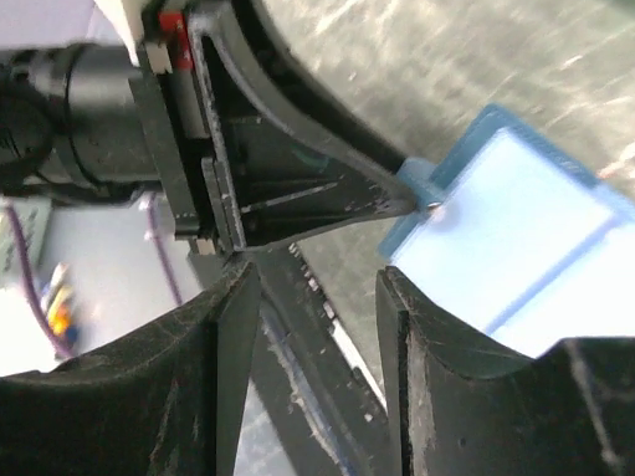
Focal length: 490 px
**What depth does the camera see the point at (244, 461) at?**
432 millimetres.

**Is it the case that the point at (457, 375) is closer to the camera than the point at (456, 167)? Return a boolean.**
True

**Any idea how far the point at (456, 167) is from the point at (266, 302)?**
212 millimetres.

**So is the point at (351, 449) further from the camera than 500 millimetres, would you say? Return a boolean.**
False

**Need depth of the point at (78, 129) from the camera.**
184 millimetres.

